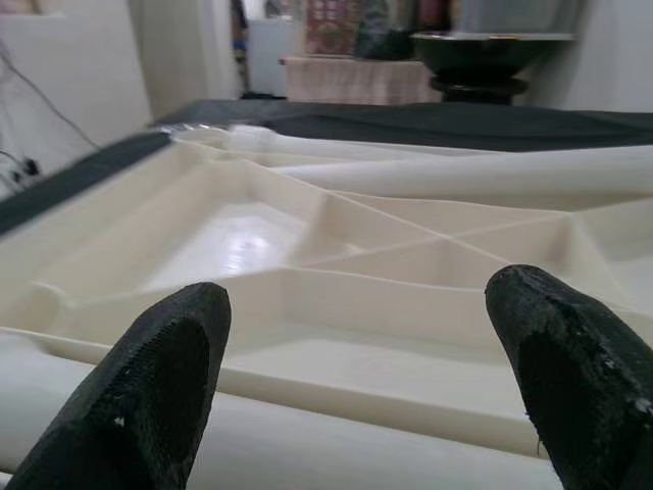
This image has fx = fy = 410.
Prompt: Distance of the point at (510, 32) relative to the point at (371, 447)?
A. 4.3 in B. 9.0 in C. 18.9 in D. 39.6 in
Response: D.

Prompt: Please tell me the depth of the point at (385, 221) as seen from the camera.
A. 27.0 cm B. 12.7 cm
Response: A.

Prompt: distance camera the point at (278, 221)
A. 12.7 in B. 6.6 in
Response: A.

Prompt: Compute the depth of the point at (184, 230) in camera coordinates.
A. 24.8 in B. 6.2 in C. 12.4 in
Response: C.

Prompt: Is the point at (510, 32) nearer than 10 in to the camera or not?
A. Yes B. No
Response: B.

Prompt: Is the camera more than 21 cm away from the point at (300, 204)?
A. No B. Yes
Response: B.

